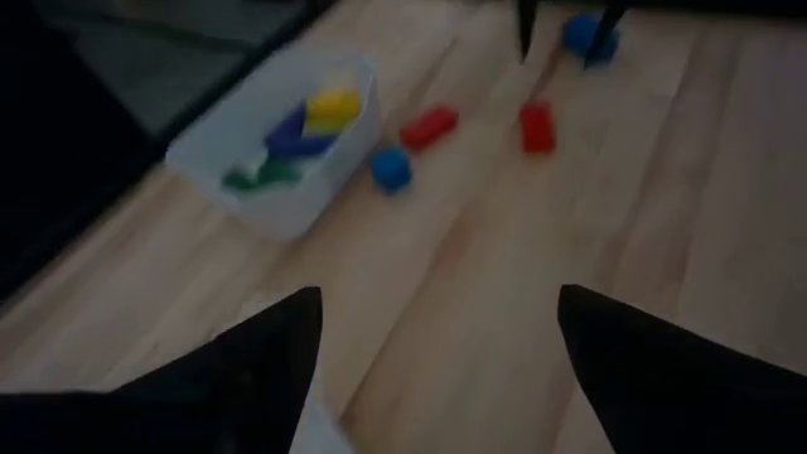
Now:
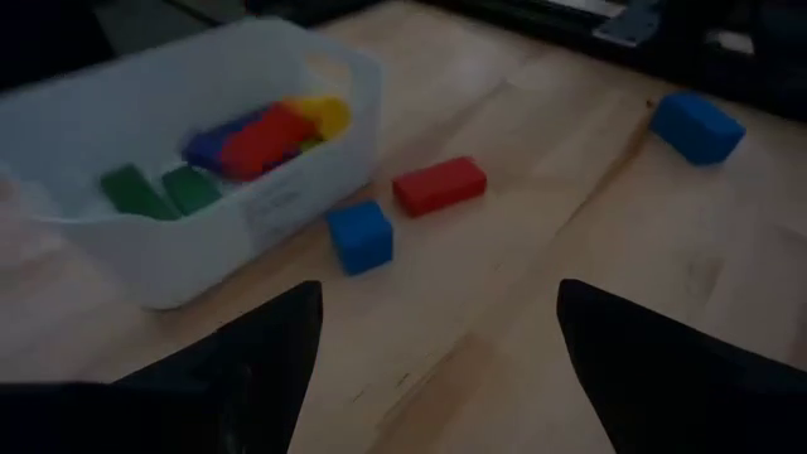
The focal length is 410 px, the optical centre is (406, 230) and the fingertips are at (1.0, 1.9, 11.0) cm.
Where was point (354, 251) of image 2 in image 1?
[388, 181]
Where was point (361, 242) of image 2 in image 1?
[391, 175]
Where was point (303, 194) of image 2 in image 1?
[349, 155]
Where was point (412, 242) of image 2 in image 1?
[421, 166]
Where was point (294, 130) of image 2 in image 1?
[328, 118]
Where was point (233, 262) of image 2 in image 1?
[322, 205]
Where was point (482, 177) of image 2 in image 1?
[454, 115]
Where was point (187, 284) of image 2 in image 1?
[300, 222]
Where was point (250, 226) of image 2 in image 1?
[328, 181]
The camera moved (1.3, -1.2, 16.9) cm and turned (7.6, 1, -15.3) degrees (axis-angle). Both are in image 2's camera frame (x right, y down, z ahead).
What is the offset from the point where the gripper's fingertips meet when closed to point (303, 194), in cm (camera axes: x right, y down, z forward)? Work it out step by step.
Match in image 1: (349, 155)
Lens distortion: small
Corrected for the turn = (349, 155) rotated by (-7.6, -1, 15.3) degrees = (357, 196)
Shift in x = 357 - 303 = 54 px
Pixels from centre = 357 - 406 = -49 px
Depth = (focal length * move right - pixels from centre * move ahead) / shift = (410 * 1.3 - (-49) * 16.9) / 54 = (533 - (-828.1)) / 54 = 1361.1 / 54 = 25.2 cm
Right of the camera = (x - centre x) * depth / focal length = (303 - 406) * 25.2 / 410 = -6.3 cm
Down from the camera = (y - centre y) * depth / focal length = (194 - 230) * 25.2 / 410 = -2.2 cm
From the fingertips = (right, down, depth) - fingertips = (-6.3, -2.2, 25.2) - (1.0, 1.9, 11.0) = (-7.3, -4.1, 14.2) cm
Would closing now pinch that exact spot? no
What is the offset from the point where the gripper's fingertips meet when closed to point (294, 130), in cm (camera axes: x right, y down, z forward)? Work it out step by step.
Match in image 1: (328, 118)
Lens distortion: small
Corrected for the turn = (328, 118) rotated by (-7.6, -1, 15.3) degrees = (347, 157)
Shift in x = 347 - 294 = 53 px
Pixels from centre = 347 - 406 = -59 px
Depth = (focal length * move right - pixels from centre * move ahead) / shift = (410 * 1.3 - (-59) * 16.9) / 53 = (533 - (-997.1)) / 53 = 1530.1 / 53 = 28.9 cm
Right of the camera = (x - centre x) * depth / focal length = (294 - 406) * 28.9 / 410 = -7.9 cm
Down from the camera = (y - centre y) * depth / focal length = (130 - 230) * 28.9 / 410 = -7.0 cm
From the fingertips = (right, down, depth) - fingertips = (-7.9, -7.0, 28.9) - (1.0, 1.9, 11.0) = (-8.9, -8.9, 17.9) cm
Would closing now pinch that exact spot? no
